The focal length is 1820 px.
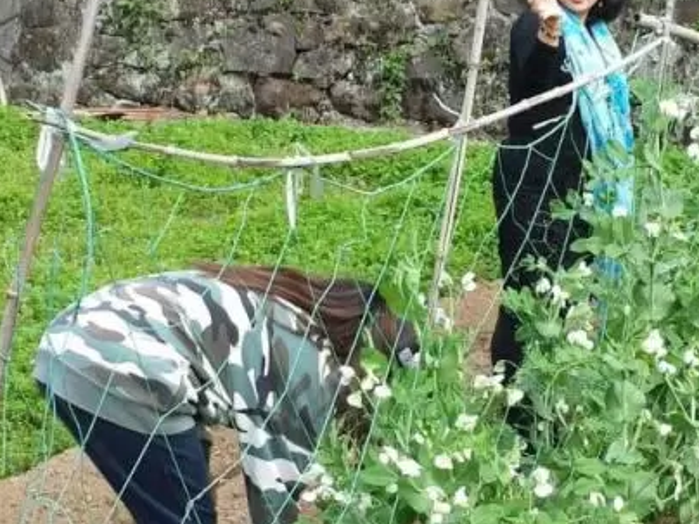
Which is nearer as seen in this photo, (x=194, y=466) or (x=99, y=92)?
(x=194, y=466)

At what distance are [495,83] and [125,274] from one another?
14.0 ft

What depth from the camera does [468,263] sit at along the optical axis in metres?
7.01

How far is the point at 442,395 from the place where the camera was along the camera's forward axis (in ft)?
10.4

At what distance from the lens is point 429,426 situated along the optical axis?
3.10 metres

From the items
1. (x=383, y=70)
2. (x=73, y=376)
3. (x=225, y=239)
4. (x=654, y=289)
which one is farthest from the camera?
(x=383, y=70)

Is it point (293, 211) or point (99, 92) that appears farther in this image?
point (99, 92)

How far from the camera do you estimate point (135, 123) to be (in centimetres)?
1037

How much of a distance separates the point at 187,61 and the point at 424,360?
8.23 m

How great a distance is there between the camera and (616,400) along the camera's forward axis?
12.0ft

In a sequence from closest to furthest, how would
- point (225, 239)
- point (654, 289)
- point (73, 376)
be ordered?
point (73, 376) < point (654, 289) < point (225, 239)

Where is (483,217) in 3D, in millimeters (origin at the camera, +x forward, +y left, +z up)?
(7735, -571, 191)

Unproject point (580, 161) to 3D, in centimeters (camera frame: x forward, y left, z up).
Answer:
(441, -56, 24)

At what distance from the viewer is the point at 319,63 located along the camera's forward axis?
11040 millimetres

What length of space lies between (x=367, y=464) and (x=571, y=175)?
1541 mm

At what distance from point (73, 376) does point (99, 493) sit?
2.18 m

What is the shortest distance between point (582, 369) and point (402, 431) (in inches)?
26.7

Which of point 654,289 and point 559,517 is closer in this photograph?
point 559,517

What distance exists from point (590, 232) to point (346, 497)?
66.1 inches

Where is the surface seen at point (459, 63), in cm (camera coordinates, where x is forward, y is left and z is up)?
(1066, -64, 117)

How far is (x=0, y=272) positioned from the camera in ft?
22.5

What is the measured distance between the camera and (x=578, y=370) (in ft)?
11.9

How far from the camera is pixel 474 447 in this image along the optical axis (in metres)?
3.09
